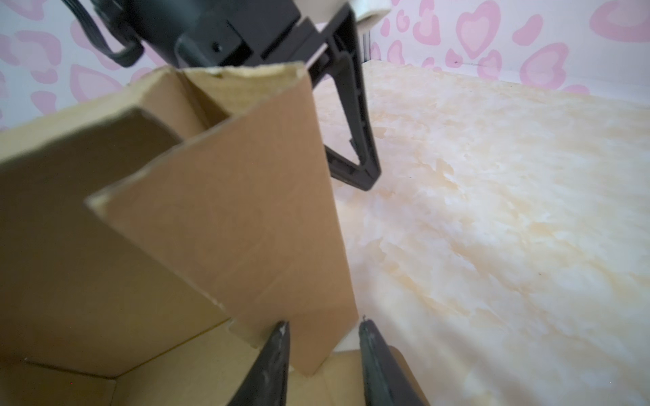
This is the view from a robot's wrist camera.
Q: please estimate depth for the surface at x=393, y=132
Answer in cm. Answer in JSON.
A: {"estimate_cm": 32.1}
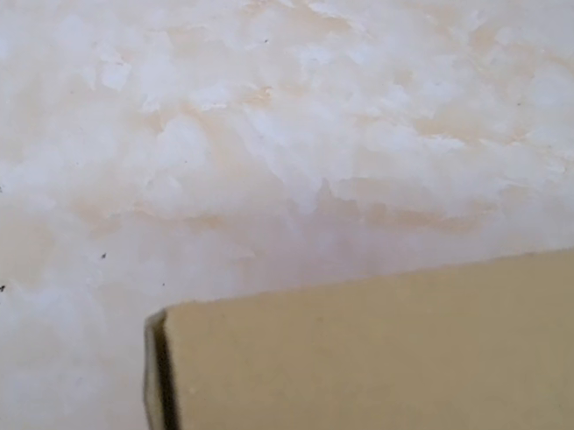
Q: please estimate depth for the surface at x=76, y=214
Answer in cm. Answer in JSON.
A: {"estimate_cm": 26.5}
